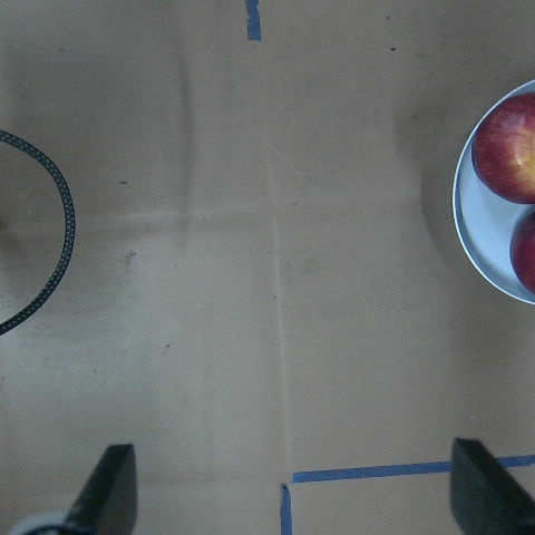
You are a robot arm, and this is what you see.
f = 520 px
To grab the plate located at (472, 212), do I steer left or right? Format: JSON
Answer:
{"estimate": "right"}
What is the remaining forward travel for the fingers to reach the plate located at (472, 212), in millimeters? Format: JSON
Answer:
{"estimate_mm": 267}
